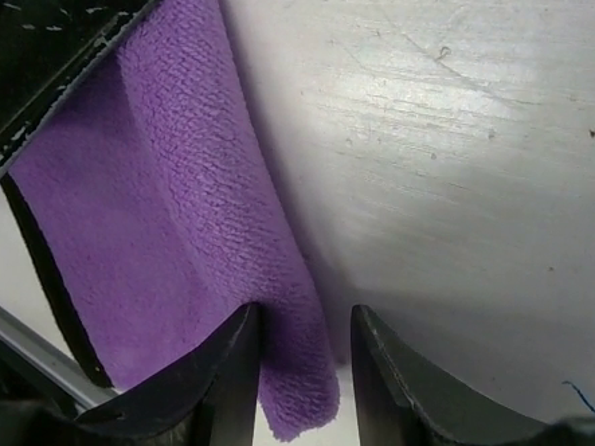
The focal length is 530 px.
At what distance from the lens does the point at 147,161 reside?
16.3 centimetres

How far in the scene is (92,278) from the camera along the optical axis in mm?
202

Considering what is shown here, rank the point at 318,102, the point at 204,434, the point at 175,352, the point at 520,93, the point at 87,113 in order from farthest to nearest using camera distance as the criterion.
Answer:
the point at 175,352, the point at 87,113, the point at 318,102, the point at 520,93, the point at 204,434

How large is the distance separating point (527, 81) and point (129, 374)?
0.181 meters

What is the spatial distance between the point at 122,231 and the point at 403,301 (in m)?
0.102

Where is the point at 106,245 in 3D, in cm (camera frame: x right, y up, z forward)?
(-6.9, -0.8, 19.3)

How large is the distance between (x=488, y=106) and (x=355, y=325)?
0.061m

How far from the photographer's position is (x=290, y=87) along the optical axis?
5.33 inches

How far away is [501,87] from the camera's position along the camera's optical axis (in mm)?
102

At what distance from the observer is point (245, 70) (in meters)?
0.143

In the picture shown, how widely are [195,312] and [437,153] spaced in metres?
0.105

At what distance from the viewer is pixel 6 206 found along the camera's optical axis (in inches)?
11.74

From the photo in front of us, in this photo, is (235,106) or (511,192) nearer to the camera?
(511,192)

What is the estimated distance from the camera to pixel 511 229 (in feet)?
0.368

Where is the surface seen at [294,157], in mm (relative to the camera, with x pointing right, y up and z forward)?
(-1, 17, 144)

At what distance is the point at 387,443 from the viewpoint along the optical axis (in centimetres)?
8.0

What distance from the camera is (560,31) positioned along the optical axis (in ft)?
0.302

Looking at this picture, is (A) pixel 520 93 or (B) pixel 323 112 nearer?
(A) pixel 520 93

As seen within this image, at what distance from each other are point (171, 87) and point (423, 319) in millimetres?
88

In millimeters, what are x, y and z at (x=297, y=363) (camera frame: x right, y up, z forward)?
(0, -41, 152)

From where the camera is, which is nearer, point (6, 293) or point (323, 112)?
point (323, 112)

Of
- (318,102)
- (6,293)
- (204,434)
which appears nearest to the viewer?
(204,434)

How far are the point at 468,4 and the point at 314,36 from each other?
3.7 centimetres
